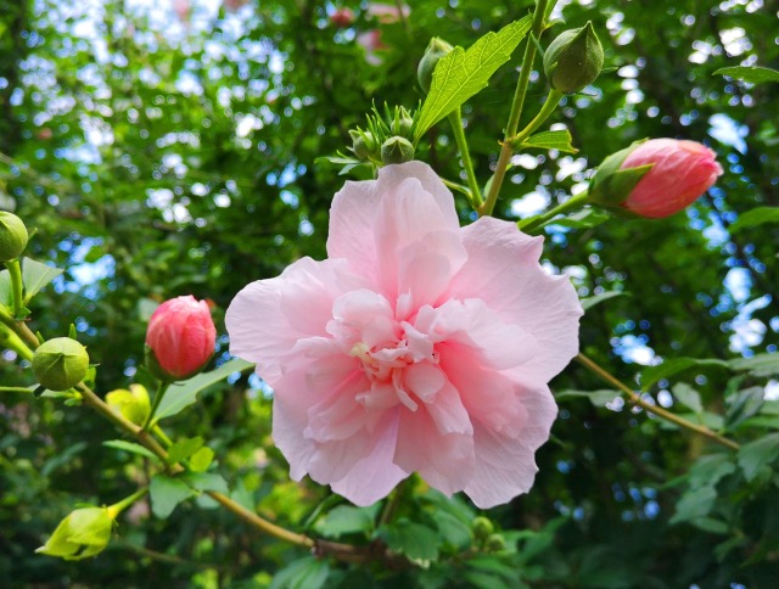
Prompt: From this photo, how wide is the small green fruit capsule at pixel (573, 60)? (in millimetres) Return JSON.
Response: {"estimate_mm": 14}

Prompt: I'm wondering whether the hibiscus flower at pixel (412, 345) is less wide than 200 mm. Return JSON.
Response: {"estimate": true}

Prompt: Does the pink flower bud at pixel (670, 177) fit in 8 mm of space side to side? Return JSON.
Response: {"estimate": false}

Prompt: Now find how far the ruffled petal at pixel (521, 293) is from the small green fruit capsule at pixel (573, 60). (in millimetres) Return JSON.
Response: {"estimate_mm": 59}

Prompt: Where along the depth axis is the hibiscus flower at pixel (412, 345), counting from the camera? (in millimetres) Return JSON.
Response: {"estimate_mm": 268}

